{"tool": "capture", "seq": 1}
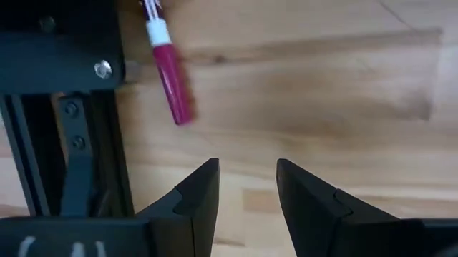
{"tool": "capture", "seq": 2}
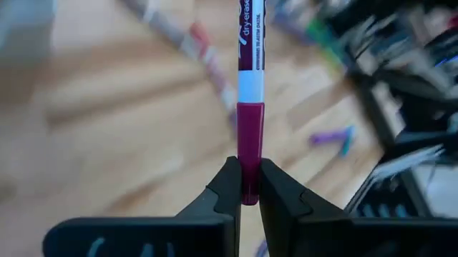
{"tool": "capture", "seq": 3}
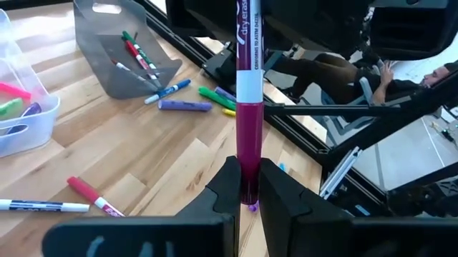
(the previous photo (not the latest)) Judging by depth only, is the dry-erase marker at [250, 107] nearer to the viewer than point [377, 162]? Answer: Yep
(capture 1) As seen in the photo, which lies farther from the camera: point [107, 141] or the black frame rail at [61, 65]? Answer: The more distant is point [107, 141].
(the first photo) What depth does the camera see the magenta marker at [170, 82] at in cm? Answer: Somewhere near 13.2 centimetres.
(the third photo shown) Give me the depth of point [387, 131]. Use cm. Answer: That's 51.8 centimetres.
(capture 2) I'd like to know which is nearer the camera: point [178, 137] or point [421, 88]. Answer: Point [178, 137] is nearer the lens.
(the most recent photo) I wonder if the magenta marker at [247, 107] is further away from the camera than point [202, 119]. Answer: Nope
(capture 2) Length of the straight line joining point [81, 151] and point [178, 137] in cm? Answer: Looks like 10.6 centimetres.
